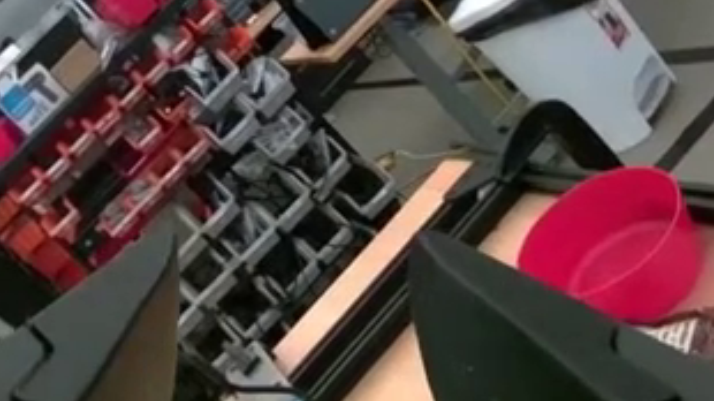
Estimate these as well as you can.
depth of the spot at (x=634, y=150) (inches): 90
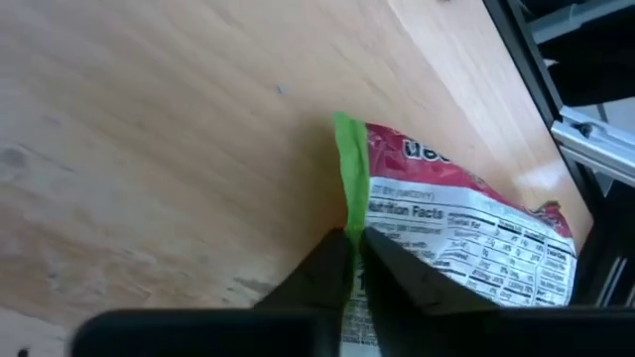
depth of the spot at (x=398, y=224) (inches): 4
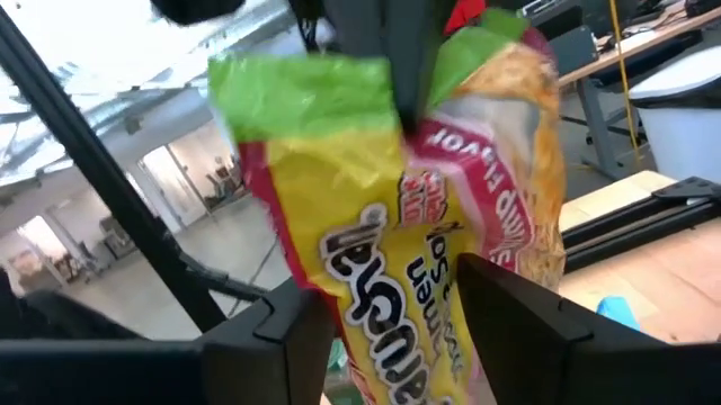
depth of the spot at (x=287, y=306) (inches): 3
